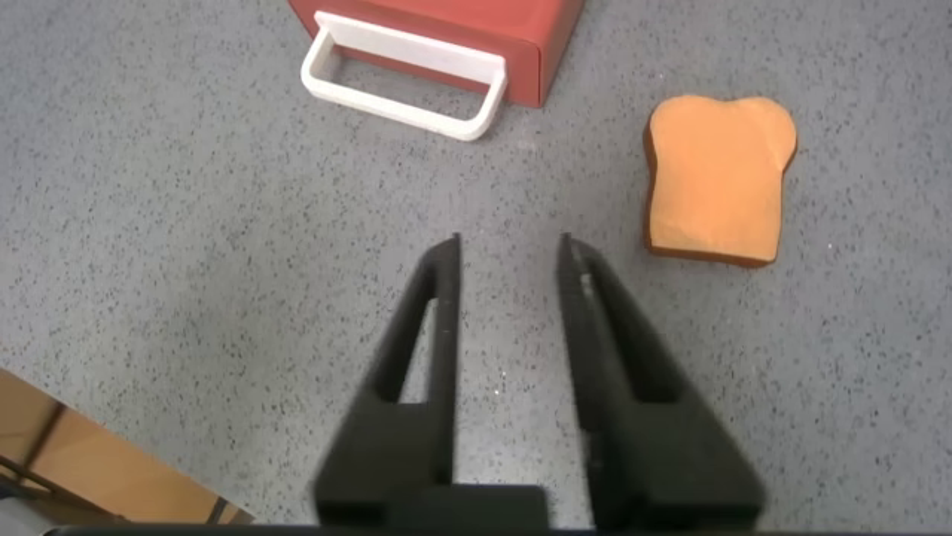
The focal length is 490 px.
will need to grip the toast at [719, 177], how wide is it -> 84 mm
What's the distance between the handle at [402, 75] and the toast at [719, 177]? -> 254 mm
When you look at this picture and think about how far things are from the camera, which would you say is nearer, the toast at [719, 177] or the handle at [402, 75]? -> the toast
